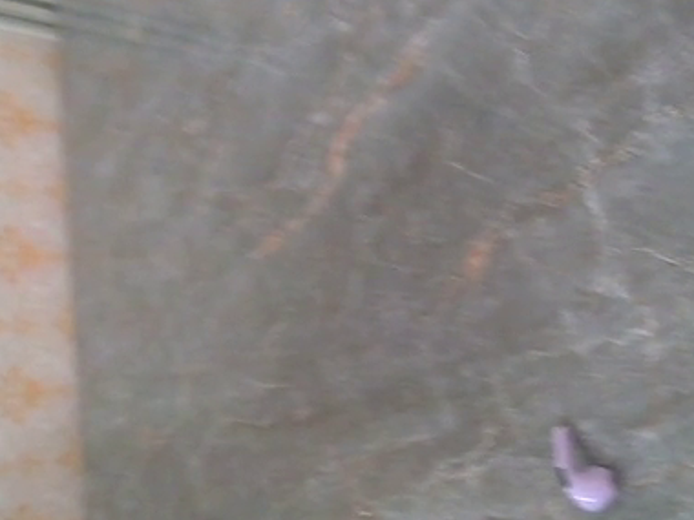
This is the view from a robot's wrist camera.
need distance the pale lavender earbud at 579,468 to the grey marbled bench at 682,145
(1) 118 millimeters (2) 69 millimeters
1

Which is the more distant of the grey marbled bench at 682,145 and the point at 472,435?
(1) the grey marbled bench at 682,145 (2) the point at 472,435
2

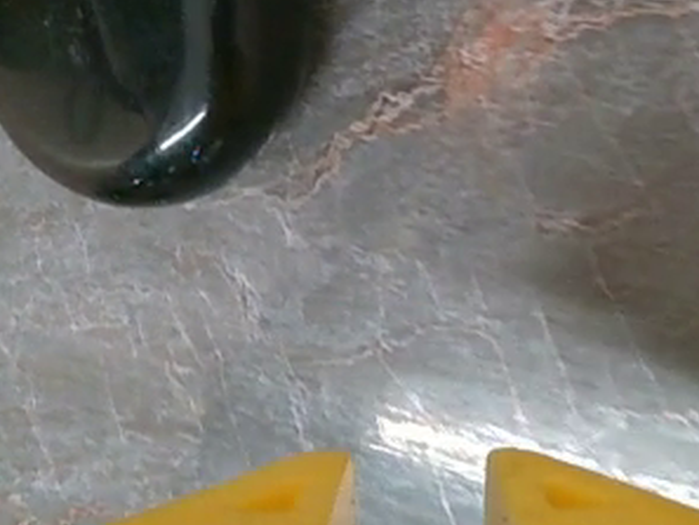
need distance the point at 114,22 to the point at 584,507
(1) 141 millimeters (2) 73 millimeters (3) 37 millimeters (4) 274 millimeters
2

Which is the more distant of the point at 57,241 and the point at 455,300?
(1) the point at 57,241 (2) the point at 455,300
1

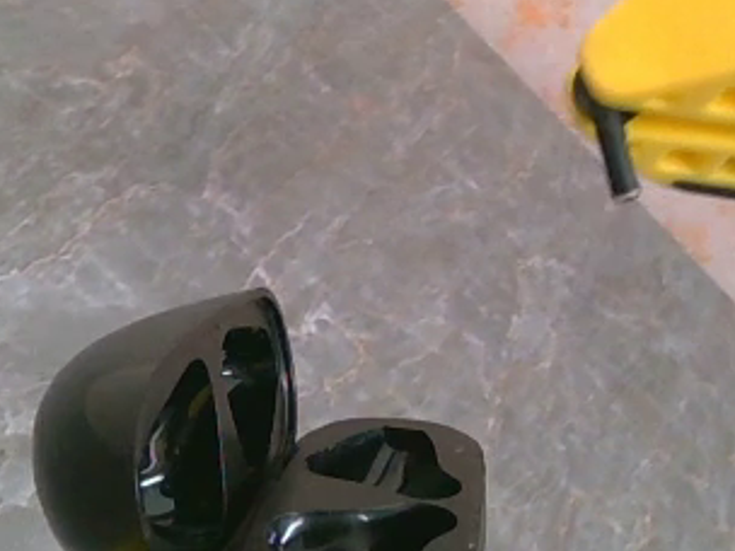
need distance the open charging case at 349,537 to the point at 211,315
(1) 23 millimeters (2) 3 millimeters (3) 6 millimeters (4) 12 millimeters
1

Which is the more distant of the open charging case at 349,537 and the point at 197,180?
(1) the point at 197,180 (2) the open charging case at 349,537
1

